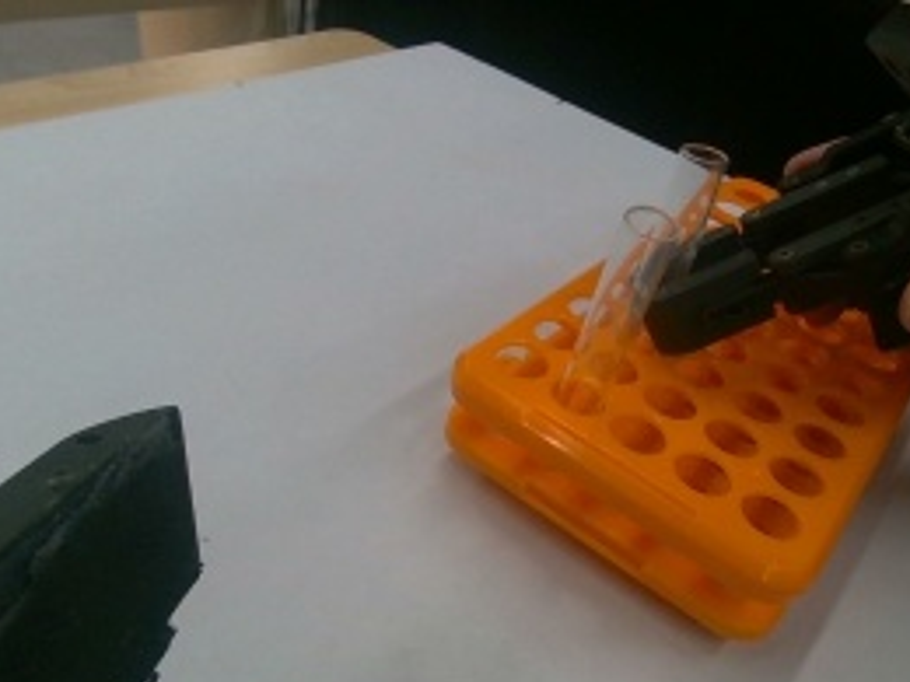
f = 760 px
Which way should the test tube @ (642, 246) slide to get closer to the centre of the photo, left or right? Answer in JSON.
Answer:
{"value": "left"}
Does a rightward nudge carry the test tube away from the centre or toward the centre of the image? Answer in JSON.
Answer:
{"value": "away from the centre"}
